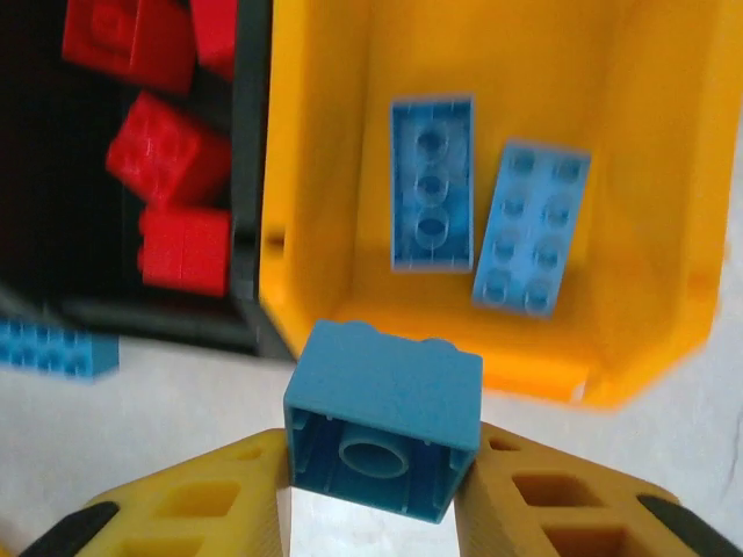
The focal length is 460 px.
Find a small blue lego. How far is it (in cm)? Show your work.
Position in the image: (383, 406)
Opposite edges: (286, 393), (479, 442)
Size in the image = sqrt((479 - 286)**2 + (442 - 393)**2) = 199 px
True size ~ 3.1 cm
Distance = focal length * true size / size in the image = 460 * 3.1 / 199 = 7.2 cm
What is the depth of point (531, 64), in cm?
18.0
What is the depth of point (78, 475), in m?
0.263
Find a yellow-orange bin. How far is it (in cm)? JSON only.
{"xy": [633, 81], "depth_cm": 14.9}
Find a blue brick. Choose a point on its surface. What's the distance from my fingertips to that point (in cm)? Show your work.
Where the fingertips would meet: at (373, 451), depth ~ 9.3 cm
Blue brick: at (432, 130), depth ~ 17.1 cm
Forward = object depth - fingertip depth = 17.1 - 9.3 = 7.8 cm
Right of the fingertips ~ 2.3 cm
Down from the fingertips ~ -9.1 cm
Total distance = sqrt(forward**2 + right**2 + down**2) = sqrt(7.8**2 + 2.3**2 + (-9.1)**2) = 12.2 cm
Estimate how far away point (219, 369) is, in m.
0.234
